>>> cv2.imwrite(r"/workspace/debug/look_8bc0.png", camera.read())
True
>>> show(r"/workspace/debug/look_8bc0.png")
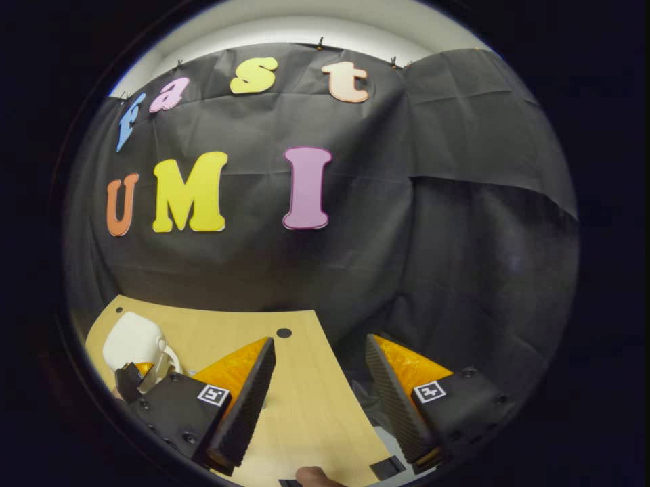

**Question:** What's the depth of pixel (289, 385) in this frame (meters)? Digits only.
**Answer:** 0.482

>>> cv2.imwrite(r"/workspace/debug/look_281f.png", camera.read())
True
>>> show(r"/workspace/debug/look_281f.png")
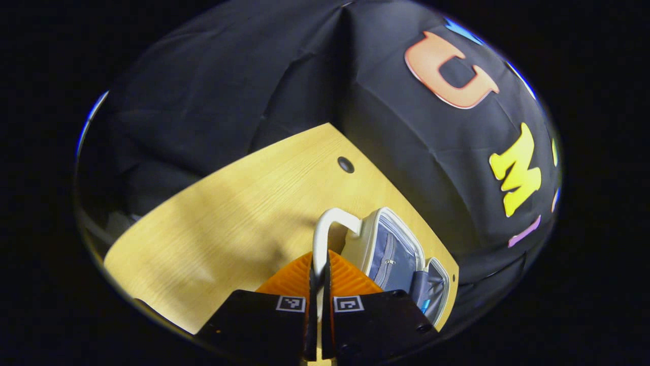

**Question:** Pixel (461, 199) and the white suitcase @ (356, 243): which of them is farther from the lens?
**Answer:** pixel (461, 199)

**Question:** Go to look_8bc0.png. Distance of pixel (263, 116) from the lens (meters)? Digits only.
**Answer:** 0.649

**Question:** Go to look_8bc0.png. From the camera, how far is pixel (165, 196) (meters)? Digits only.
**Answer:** 0.635

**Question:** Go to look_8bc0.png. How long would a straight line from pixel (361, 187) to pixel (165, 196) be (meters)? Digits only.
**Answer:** 0.725

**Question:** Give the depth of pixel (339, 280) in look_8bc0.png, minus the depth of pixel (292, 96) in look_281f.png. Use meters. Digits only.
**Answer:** 0.435

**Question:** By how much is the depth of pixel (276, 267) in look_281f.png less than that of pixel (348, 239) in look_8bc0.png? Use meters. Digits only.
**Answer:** 0.694

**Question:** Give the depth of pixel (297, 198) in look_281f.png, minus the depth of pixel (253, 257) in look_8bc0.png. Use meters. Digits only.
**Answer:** -0.542

